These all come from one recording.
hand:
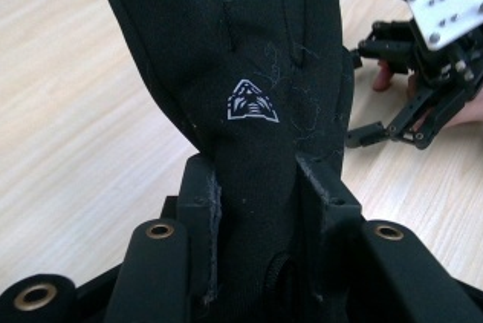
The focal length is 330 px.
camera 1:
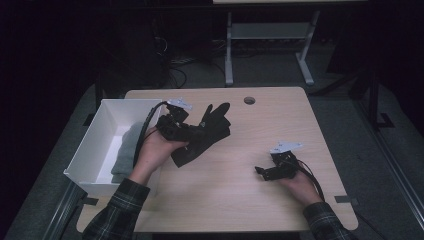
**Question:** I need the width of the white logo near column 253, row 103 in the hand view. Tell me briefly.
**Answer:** Looks like 0.5 in.

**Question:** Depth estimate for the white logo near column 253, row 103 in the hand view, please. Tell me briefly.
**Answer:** Approximately 3.7 in.

